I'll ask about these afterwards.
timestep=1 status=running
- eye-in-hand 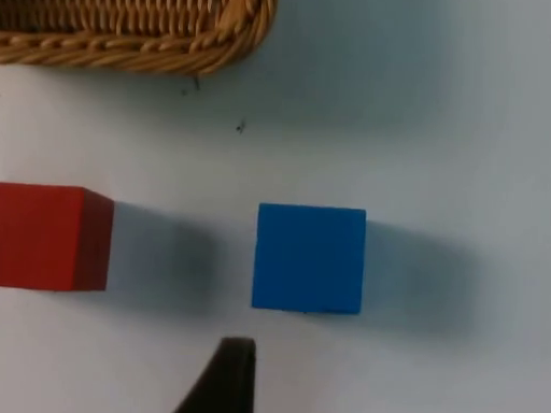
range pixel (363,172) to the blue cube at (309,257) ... 78mm
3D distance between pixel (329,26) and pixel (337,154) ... 74mm
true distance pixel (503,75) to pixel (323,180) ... 115mm
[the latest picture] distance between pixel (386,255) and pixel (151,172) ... 137mm
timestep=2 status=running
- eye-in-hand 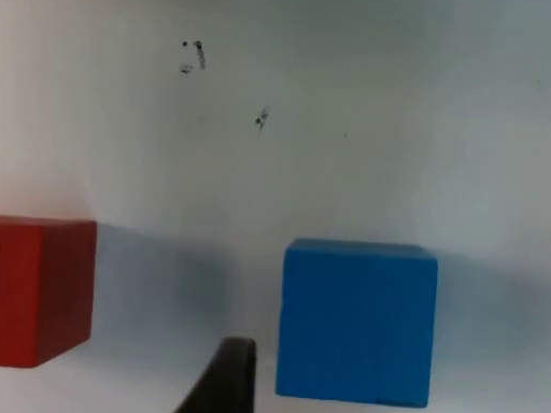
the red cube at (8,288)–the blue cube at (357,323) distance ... 120mm
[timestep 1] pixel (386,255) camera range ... 352mm
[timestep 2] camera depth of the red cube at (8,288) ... 227mm
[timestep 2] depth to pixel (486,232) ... 261mm
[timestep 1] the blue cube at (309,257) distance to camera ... 303mm
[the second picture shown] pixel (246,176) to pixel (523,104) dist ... 114mm
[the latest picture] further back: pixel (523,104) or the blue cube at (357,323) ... pixel (523,104)
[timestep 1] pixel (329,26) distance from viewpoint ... 372mm
